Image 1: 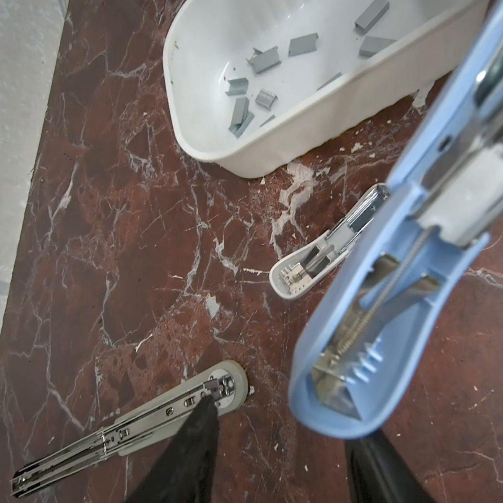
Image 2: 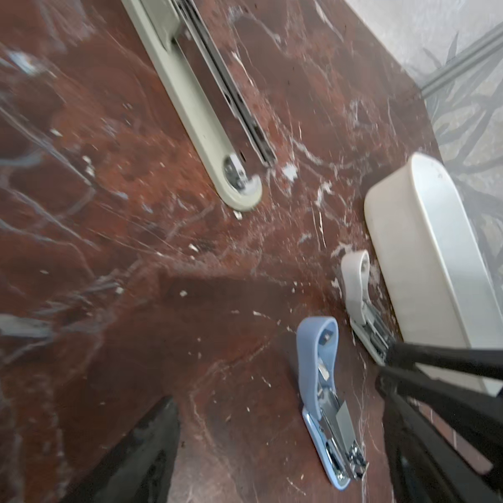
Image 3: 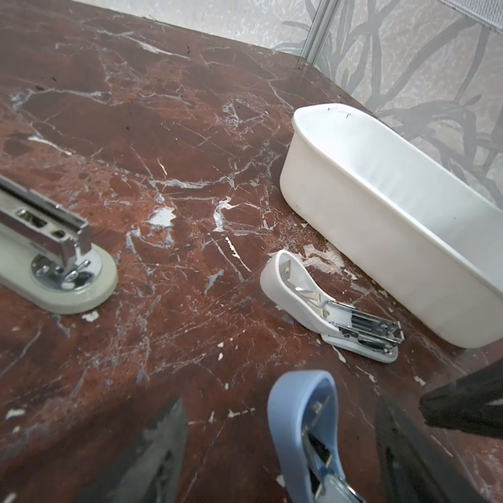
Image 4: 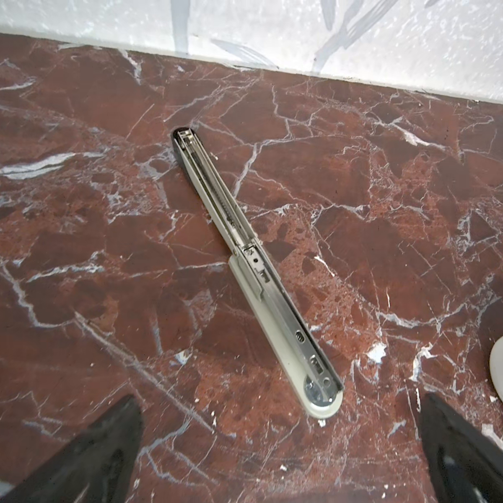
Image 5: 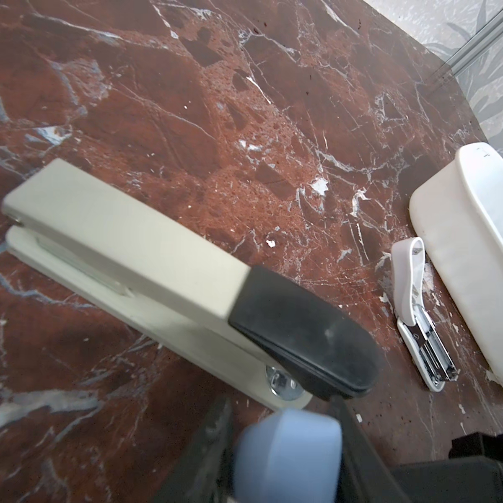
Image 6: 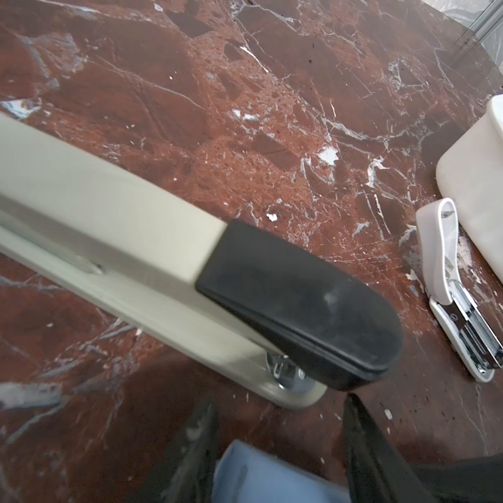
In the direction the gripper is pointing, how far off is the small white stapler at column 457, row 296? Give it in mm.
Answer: 90
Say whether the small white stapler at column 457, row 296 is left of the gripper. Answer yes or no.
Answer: No
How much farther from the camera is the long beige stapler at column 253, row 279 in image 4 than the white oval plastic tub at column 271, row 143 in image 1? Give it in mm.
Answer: 35
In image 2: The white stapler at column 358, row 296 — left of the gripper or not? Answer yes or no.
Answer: No
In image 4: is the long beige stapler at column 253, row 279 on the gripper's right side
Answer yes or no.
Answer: No
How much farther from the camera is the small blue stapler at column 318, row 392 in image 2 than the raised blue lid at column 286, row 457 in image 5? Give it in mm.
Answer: 102
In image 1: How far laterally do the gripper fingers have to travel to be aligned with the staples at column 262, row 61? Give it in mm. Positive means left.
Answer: +14
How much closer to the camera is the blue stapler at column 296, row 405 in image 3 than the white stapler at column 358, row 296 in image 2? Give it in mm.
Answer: 125
